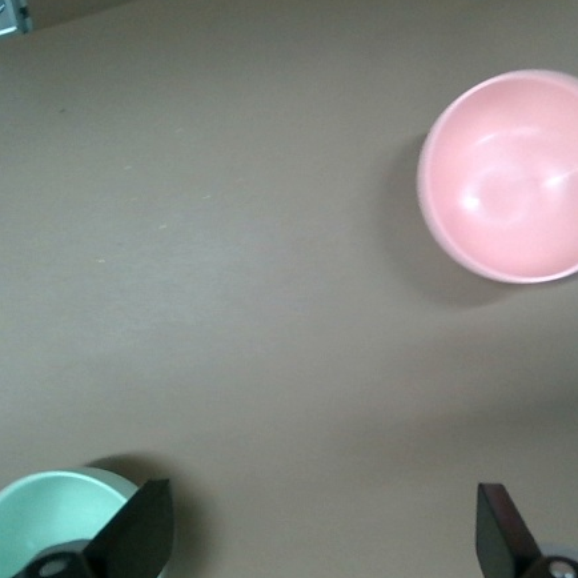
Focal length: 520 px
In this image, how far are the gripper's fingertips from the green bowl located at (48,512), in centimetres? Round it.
34 cm
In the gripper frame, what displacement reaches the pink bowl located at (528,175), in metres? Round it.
0.13 m to the right, 0.13 m up, 0.23 m forward
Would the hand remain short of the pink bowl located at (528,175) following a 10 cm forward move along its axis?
Yep
